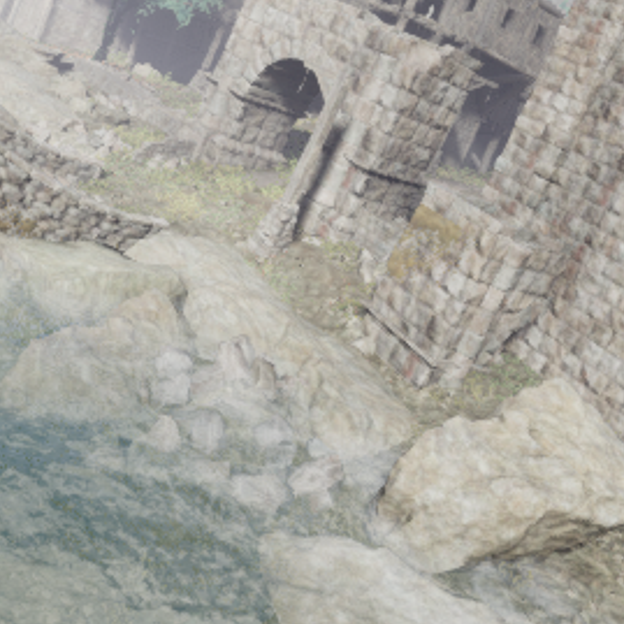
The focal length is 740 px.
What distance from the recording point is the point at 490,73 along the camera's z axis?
114ft

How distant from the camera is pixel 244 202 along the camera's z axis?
21.1m

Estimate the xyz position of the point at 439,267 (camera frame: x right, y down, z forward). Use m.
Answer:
(2.55, -1.03, 15.45)

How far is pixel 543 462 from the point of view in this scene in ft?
38.9

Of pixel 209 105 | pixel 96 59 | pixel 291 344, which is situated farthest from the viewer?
pixel 96 59

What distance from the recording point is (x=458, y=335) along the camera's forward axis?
50.7ft

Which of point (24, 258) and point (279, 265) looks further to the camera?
point (279, 265)

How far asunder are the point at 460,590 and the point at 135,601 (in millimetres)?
4605

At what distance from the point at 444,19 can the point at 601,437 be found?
23.8 m

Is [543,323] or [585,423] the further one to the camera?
[543,323]

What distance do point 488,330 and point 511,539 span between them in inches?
197

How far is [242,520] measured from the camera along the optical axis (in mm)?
11553

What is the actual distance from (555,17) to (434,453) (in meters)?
27.2

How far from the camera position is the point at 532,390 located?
41.8 feet

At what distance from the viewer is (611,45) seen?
15382 mm

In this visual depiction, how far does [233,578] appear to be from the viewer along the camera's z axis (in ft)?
34.7

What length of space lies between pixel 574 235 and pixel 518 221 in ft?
3.93

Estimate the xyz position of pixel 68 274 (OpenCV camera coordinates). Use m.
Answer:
(-4.76, -0.79, 14.27)

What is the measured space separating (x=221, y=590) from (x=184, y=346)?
210 inches

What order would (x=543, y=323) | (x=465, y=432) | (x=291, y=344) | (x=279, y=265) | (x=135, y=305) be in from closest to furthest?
(x=465, y=432) < (x=135, y=305) < (x=291, y=344) < (x=543, y=323) < (x=279, y=265)

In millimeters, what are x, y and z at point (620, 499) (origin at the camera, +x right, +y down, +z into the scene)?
(4478, 2574, 12139)

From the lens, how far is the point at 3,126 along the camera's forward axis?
696 inches
